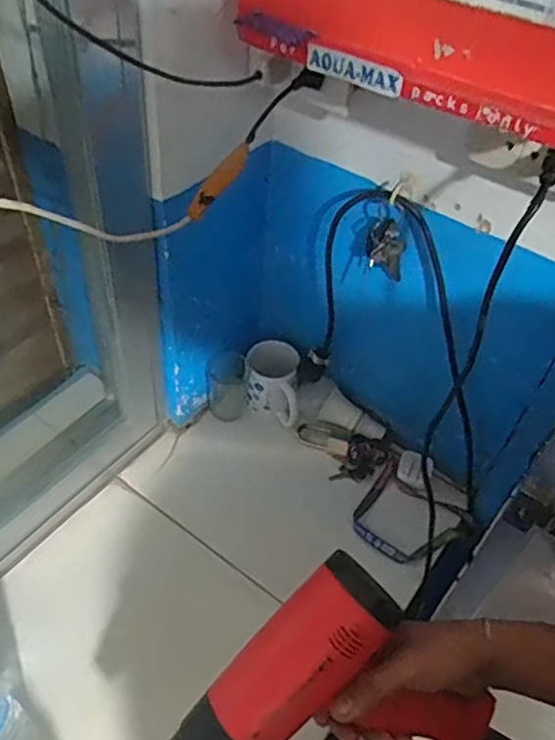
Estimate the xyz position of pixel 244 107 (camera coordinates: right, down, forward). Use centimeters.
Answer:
(-3.6, -28.1, 66.8)

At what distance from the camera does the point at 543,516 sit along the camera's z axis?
755mm

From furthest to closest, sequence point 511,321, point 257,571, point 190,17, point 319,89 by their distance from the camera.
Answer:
point 257,571
point 511,321
point 319,89
point 190,17

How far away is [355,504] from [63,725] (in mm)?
458

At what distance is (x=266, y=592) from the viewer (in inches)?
30.86

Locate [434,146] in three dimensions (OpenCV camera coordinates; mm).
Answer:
(163, -231, 646)

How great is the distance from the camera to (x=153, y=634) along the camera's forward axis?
2.373 ft

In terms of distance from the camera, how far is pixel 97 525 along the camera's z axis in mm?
809

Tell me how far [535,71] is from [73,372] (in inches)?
31.76

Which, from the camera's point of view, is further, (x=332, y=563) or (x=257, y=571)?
(x=257, y=571)

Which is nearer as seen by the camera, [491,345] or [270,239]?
[491,345]

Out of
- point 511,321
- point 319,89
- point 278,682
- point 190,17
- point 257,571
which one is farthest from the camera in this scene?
point 257,571

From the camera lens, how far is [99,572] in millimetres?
760

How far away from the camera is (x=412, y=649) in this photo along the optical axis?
461 mm

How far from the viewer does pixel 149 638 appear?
0.720 metres

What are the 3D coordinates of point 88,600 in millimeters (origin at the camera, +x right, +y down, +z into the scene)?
(-228, 278, 739)

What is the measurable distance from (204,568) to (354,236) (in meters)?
0.469

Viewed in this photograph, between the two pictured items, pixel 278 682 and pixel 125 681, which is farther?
pixel 125 681

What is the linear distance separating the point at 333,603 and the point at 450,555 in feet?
1.647

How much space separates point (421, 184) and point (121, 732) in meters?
0.686

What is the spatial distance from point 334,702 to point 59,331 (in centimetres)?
75.7

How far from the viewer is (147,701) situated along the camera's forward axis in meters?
0.684

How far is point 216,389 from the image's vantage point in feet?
3.113
